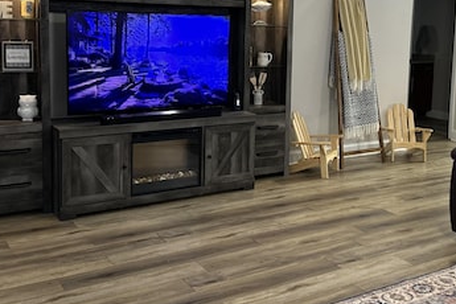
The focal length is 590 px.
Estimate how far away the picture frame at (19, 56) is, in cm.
417.2
